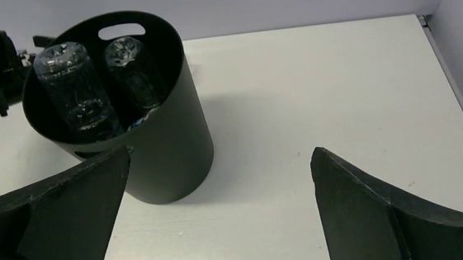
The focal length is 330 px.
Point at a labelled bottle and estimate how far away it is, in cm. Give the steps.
Position in the image: (64, 70)
Endpoints: (54, 104), (100, 82)
Apparent span = √((100 − 54)² + (104 − 82)²) = 51 px
Real span ≈ 6.1 cm
Depth = focal length × real span ÷ apparent span = 330 × 6.1 ÷ 51 = 39.5 cm
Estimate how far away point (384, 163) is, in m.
0.52
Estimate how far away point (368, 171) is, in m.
0.52
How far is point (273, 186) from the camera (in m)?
0.53
